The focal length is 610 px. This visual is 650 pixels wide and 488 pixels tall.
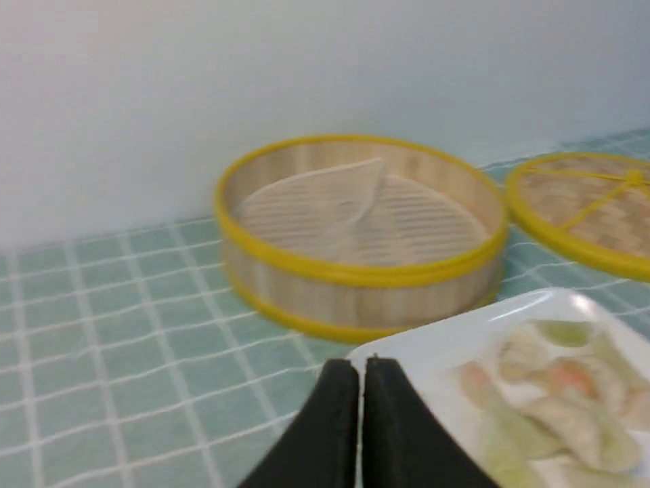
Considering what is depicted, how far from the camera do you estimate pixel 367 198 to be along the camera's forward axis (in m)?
0.568

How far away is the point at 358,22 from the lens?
1.928ft

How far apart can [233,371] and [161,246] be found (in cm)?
17.6

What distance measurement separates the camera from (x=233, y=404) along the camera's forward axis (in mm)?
399

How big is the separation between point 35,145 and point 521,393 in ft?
1.413

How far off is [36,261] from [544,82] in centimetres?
58.0

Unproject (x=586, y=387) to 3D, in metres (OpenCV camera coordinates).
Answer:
(0.176, 0.097, 0.405)

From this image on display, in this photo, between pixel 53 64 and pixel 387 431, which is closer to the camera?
pixel 387 431

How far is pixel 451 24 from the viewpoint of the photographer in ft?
2.071

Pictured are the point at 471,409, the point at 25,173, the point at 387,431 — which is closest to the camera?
the point at 387,431

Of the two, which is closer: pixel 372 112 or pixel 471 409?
pixel 471 409

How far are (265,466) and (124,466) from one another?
315 millimetres

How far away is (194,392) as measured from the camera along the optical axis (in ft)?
1.337

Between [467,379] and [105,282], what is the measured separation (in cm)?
29.7

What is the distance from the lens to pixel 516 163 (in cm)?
76.5

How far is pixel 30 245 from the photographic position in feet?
1.821

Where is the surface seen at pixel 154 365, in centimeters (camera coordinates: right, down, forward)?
(-11.8, 8.4, 42.7)

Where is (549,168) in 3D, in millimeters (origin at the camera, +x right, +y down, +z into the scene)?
(262, -88, 707)

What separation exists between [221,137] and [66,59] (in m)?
0.149

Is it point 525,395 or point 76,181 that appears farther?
point 76,181

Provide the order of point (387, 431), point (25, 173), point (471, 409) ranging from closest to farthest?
1. point (387, 431)
2. point (471, 409)
3. point (25, 173)

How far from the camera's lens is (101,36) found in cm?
50.0

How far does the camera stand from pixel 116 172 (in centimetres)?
56.8
